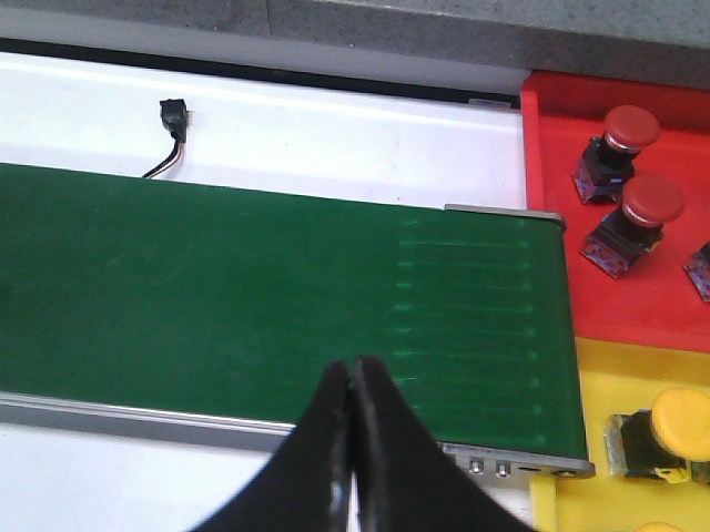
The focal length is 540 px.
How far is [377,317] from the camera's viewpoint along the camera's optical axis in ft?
1.035

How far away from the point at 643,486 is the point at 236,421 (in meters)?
0.247

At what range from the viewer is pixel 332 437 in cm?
8.2

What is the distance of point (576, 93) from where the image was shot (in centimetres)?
46.7

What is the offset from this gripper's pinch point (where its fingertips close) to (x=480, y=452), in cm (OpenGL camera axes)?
(6.3, -6.9, -16.2)

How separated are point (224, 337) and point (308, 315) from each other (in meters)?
0.049

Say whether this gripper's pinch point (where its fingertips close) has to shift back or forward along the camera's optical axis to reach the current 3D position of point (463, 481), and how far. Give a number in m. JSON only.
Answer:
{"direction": "back", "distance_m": 0.046}

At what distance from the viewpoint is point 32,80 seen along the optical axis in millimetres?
504

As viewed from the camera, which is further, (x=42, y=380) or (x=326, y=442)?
(x=42, y=380)

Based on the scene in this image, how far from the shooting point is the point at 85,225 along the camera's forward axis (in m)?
0.341

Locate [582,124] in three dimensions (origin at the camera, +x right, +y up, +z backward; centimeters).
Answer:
(20.6, 11.4, -48.9)

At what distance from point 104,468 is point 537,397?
258 mm

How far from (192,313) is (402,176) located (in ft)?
0.722

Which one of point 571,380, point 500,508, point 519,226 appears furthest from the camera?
point 519,226

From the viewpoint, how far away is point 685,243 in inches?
16.77

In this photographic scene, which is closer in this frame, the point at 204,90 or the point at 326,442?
the point at 326,442

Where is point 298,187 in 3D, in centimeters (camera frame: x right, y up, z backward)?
(-4.3, 5.4, -44.9)

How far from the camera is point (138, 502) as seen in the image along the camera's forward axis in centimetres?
32.5

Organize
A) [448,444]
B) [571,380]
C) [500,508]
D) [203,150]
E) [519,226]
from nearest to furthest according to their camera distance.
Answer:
[500,508], [448,444], [571,380], [519,226], [203,150]

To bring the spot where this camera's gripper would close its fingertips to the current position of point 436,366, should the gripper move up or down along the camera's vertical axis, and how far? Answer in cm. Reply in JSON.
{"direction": "down", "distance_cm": 3.0}

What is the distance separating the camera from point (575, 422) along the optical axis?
0.288 metres

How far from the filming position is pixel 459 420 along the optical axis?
0.286 meters

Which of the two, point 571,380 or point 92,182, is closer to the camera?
point 571,380

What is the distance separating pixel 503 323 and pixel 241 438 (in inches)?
6.38

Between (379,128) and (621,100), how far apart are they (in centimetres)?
20.5

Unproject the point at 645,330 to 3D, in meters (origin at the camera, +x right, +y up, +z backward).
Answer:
(0.190, -0.050, -0.356)

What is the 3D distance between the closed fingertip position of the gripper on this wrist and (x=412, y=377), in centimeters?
18.7
